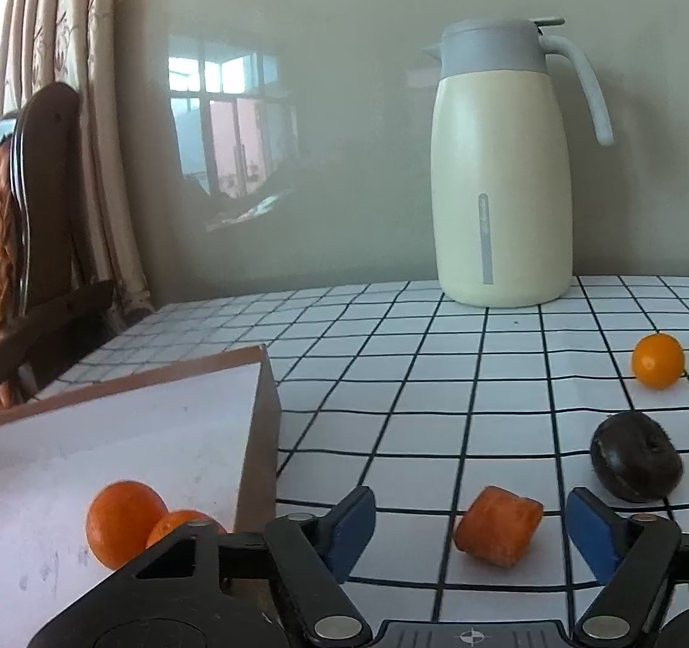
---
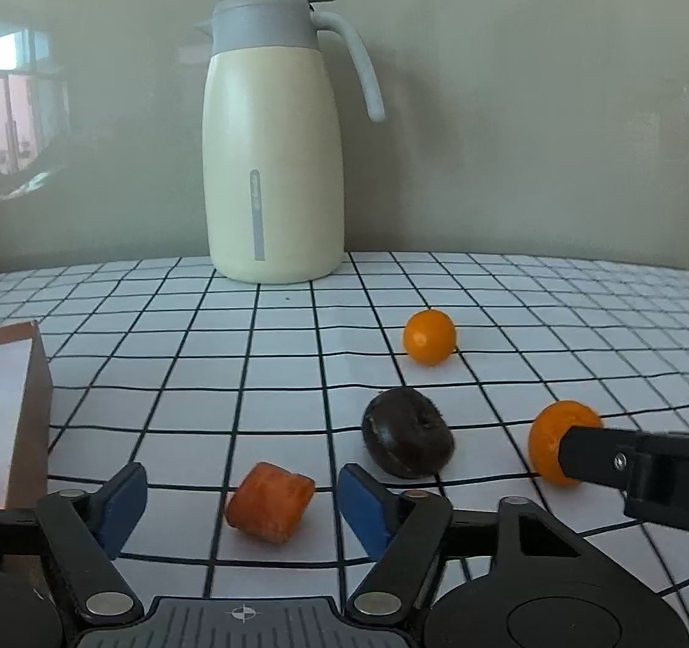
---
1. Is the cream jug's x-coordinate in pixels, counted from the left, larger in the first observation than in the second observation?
yes
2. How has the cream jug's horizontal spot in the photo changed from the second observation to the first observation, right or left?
right
